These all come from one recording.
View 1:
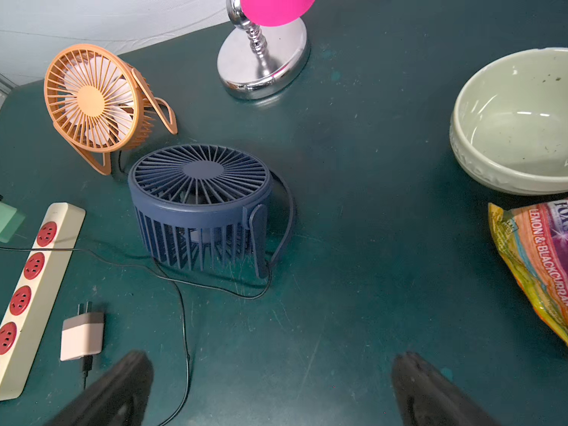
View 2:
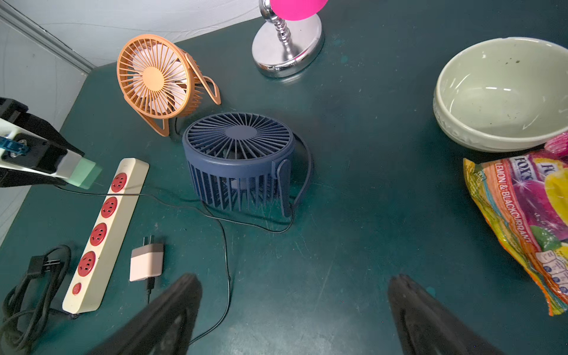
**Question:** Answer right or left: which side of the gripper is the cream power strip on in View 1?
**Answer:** Left.

